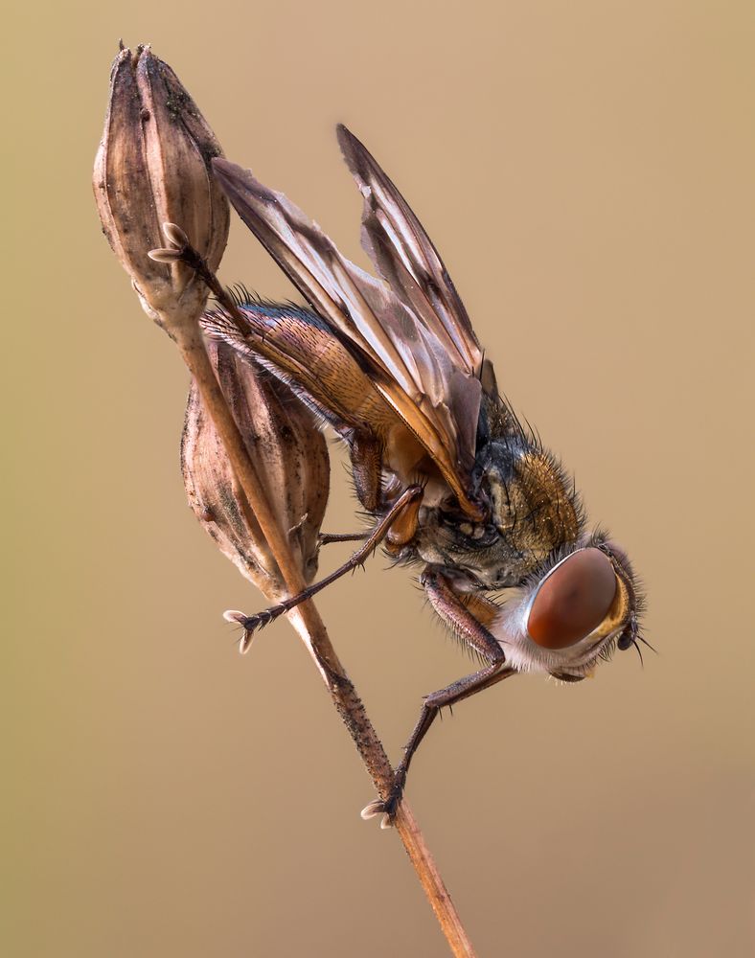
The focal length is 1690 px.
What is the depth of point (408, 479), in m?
0.030
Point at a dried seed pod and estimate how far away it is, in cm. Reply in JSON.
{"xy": [158, 182], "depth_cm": 2.4}
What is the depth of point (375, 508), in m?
0.030
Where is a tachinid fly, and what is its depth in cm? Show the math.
Location: (429, 443)
Edges: (223, 160), (568, 677)
Size in pixels = √((568 − 223)² + (677 − 160)²) = 622 px
Real size ≈ 1.1 cm
Depth = focal length × real size / size in pixels = 1690 × 1.1 / 622 = 3.0 cm
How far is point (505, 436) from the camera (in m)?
0.030
